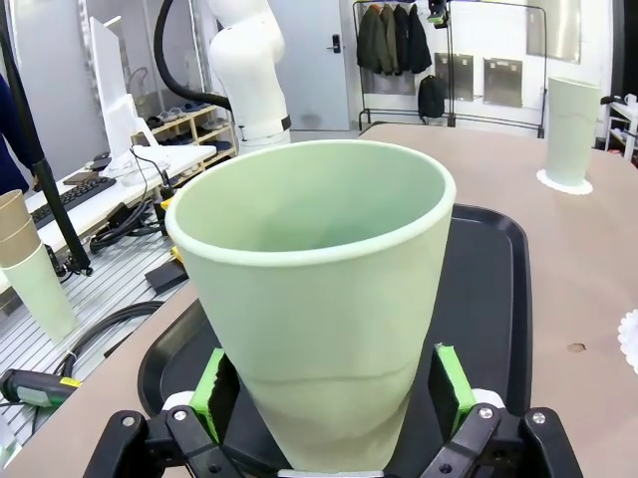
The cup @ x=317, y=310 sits 8.0 centimeters from the camera.
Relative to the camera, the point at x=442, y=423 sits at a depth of 11.2 centimeters.
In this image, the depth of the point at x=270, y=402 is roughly 10.8 centimeters.
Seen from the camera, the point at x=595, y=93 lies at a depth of 35.4 centimeters.
